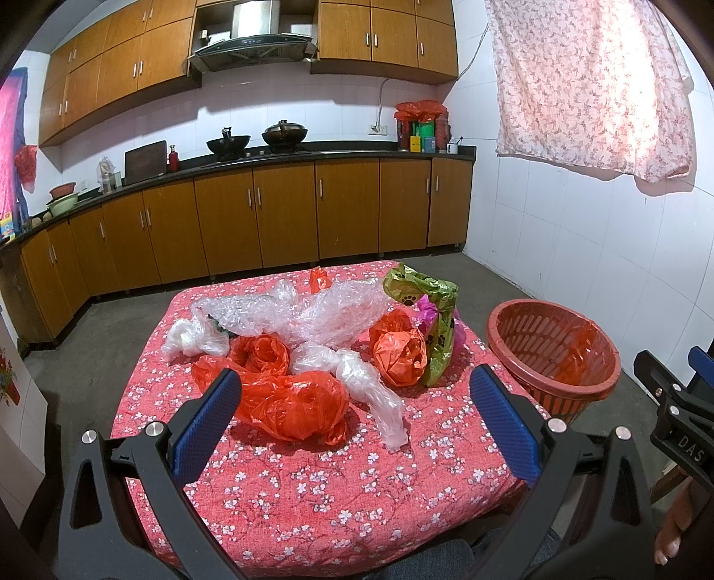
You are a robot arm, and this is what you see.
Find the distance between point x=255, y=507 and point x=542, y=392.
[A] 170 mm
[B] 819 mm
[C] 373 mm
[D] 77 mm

[C]

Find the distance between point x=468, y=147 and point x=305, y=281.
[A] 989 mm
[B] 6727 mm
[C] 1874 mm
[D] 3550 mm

[C]

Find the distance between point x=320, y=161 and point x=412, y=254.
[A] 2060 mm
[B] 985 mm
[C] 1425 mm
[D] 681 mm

[B]

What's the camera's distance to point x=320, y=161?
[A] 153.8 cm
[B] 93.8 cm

[A]

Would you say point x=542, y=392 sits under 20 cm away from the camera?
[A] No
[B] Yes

[A]

